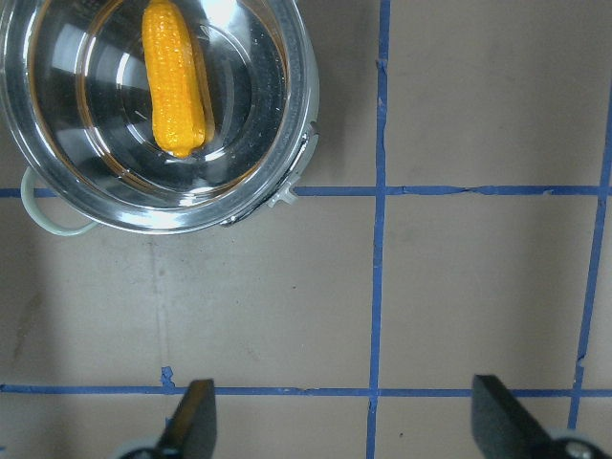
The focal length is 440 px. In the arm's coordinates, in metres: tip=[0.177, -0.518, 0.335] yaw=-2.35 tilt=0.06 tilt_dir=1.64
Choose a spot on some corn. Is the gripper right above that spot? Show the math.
Corn: pixel (179, 124)
Going straight down, the gripper lands at: (331, 241)
Error right in the picture ≈ -0.134 m
Error up in the picture ≈ 0.122 m
Picture right, in the arm's axes = (cos(yaw), sin(yaw)) = (cos(-2.35), sin(-2.35)) = (-0.703, -0.711)
Picture up, in the arm's axes = (-sin(yaw), cos(yaw)) = (0.711, -0.703)
Move = error right × picture right + error up × picture up = -0.134 × (-0.703, -0.711) + 0.122 × (0.711, -0.703) = (0.181, 0.010) m
Target = tip + move = (0.177, -0.518) + (0.181, 0.010) = (0.358, -0.508) m
Length of the move = √(0.181² + 0.010²) = 0.181 m
Lined up (within 0.02 m)? 0.181 ≥ 0.02, so no
